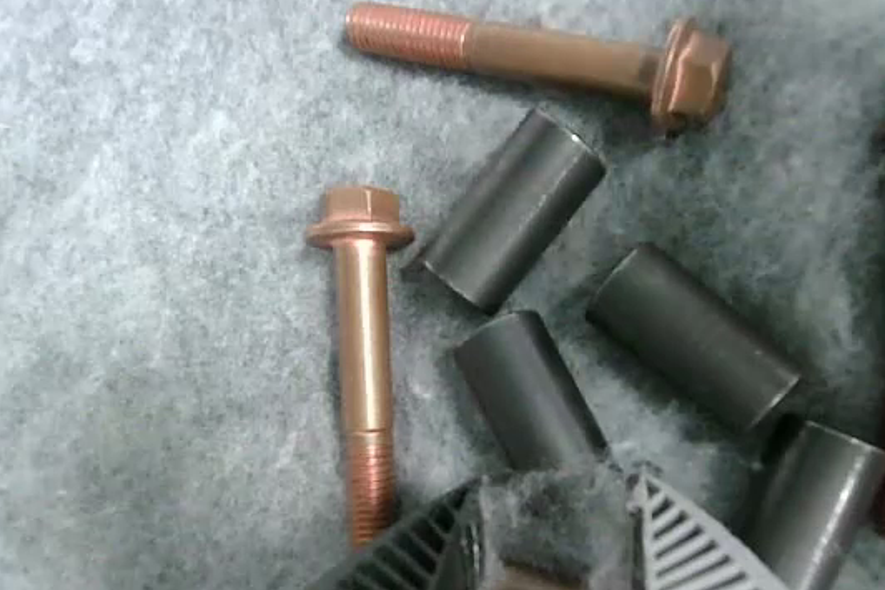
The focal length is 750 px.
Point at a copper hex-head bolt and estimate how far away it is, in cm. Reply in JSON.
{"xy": [681, 77], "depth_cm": 12.5}
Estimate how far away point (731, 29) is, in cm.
13.6
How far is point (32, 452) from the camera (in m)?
0.165
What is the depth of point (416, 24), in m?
0.143
